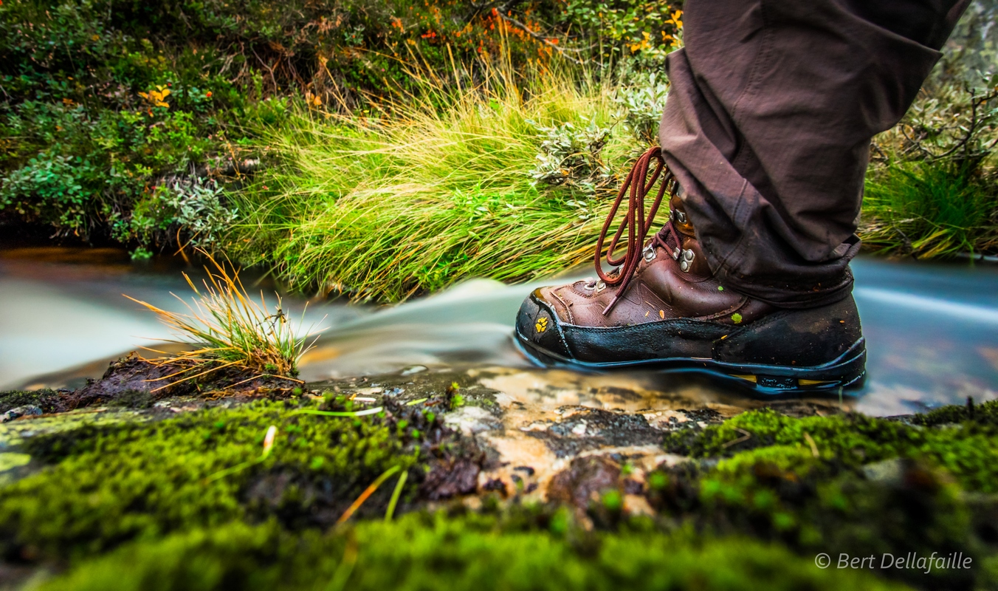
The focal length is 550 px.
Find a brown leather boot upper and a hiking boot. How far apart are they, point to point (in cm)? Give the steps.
Brown leather boot upper: at (655, 281), depth ≈ 48.3 cm
Hiking boot: at (683, 309), depth ≈ 46.9 cm
Gap in the image plane ≈ 3.2 cm
Depth gap = 48.3 - 46.9 = 1.4 cm
Distance = sqrt(gap in the image plane^2 + depth gap^2) = sqrt(3.2^2 + 1.4^2) = 3.5 cm
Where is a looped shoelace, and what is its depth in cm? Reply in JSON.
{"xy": [634, 221], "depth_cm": 46.2}
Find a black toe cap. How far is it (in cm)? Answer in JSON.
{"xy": [541, 326], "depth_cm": 53.4}
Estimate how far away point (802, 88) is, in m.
0.356
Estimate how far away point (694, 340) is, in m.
0.473
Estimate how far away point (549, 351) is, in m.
0.532
